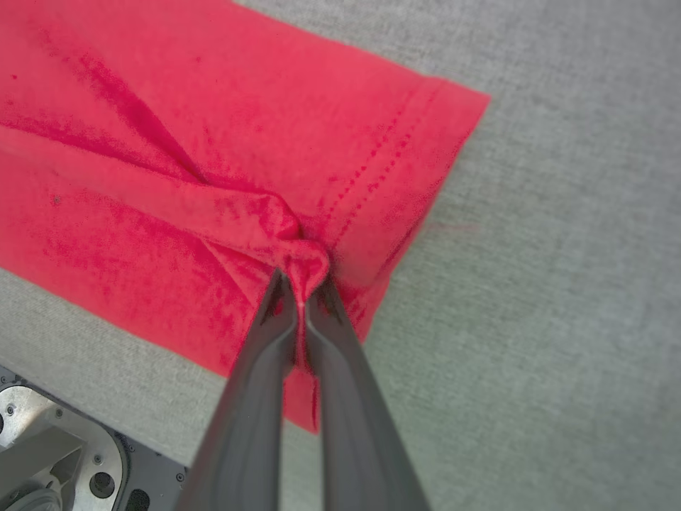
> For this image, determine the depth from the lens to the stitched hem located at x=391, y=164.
10.7 cm
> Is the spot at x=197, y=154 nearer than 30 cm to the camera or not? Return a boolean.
True
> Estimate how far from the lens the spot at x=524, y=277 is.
11.3 cm
